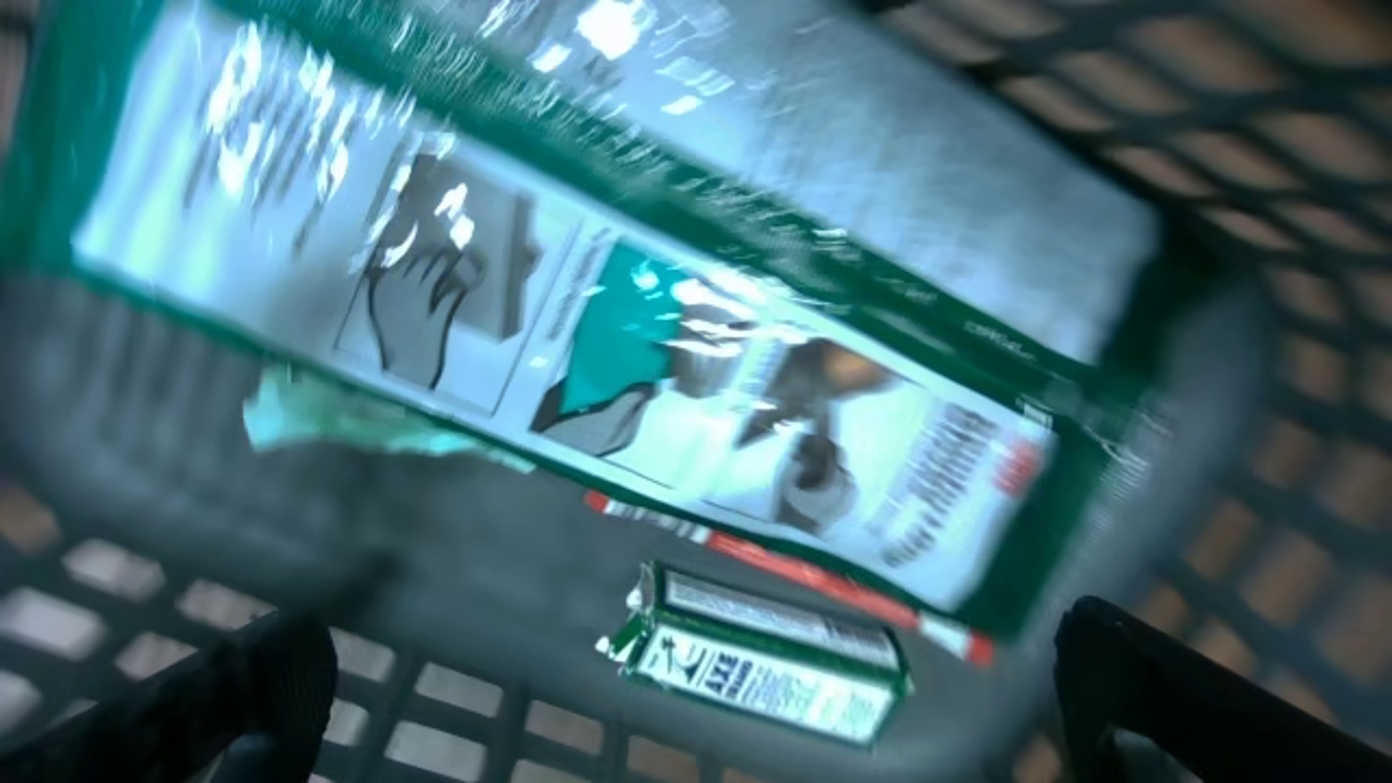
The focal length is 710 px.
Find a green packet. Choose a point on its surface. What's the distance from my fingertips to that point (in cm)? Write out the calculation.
Where the fingertips would meet: pixel (690, 642), depth ≈ 9.5 cm
Green packet: pixel (755, 655), depth ≈ 22.5 cm
Ahead = object depth - fingertip depth = 22.5 - 9.5 = 13.0 cm
Right of the fingertips ≈ 1.9 cm
Down from the fingertips ≈ 5.0 cm
Straight-line distance = sqrt(ahead^2 + right^2 + down^2) = sqrt(13.0^2 + 1.9^2 + 5.0^2) = 14.1 cm
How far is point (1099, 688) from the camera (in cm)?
8.2
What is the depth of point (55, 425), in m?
0.21
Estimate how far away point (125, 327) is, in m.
0.21
